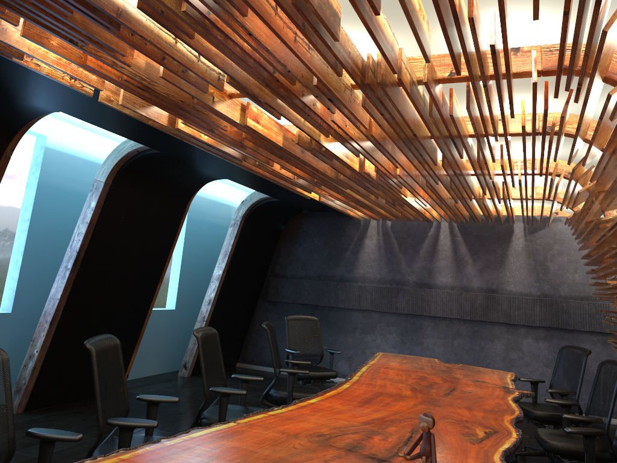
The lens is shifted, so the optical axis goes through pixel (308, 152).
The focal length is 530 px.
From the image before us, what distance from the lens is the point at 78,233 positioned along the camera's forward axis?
6235mm

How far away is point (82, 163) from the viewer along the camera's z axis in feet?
24.6

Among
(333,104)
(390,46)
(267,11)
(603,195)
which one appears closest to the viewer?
(267,11)

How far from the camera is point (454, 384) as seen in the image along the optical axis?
5.24 meters

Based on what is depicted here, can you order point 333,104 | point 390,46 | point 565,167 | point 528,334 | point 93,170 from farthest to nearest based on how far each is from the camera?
point 528,334
point 93,170
point 565,167
point 333,104
point 390,46

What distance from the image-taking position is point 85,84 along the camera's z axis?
3.96m

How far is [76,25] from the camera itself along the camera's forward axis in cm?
283

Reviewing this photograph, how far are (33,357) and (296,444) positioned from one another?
176 inches

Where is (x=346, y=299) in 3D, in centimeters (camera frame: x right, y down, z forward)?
(70, 275, 983)

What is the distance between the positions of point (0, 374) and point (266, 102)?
2.27 meters

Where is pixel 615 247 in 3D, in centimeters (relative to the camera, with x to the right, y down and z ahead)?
(294, 91, 507)

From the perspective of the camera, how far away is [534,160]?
4777mm

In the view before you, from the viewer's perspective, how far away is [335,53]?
2.94 metres

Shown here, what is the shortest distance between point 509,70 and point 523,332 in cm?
699

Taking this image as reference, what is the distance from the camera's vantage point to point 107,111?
4.76 meters

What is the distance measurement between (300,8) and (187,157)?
4217mm

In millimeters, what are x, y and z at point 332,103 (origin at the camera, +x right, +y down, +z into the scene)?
(172, -344, 3726)

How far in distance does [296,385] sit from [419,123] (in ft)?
10.8

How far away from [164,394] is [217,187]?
4.28 meters

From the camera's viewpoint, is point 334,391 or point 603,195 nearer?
point 334,391

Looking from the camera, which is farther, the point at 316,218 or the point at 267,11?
the point at 316,218

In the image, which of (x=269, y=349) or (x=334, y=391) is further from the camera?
(x=269, y=349)

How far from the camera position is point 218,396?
4642 mm
